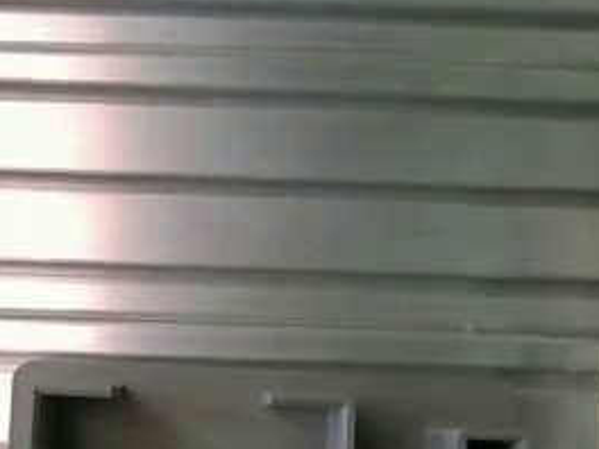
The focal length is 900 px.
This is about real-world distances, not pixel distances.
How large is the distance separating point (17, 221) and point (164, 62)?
96 mm

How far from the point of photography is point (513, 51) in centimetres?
42.6

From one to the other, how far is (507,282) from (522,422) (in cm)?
6.2

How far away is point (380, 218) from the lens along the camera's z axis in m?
0.404

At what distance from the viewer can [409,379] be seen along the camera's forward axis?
0.387 metres

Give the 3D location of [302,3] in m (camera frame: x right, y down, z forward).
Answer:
(0.000, -0.097, 0.421)

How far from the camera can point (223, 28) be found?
0.414 metres

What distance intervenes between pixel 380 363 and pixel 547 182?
0.110 metres

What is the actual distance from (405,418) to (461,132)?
0.422 ft

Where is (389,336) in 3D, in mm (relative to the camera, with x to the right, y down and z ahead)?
(38, 49, 394)

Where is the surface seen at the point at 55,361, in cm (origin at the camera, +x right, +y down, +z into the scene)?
(-10.4, 5.8, 37.3)

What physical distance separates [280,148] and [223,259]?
0.055 meters

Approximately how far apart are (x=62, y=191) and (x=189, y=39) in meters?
0.088

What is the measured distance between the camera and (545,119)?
422 millimetres

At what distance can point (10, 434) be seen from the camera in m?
0.365

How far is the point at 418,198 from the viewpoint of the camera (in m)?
0.410

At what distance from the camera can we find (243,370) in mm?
379

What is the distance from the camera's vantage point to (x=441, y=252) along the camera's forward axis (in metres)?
0.404
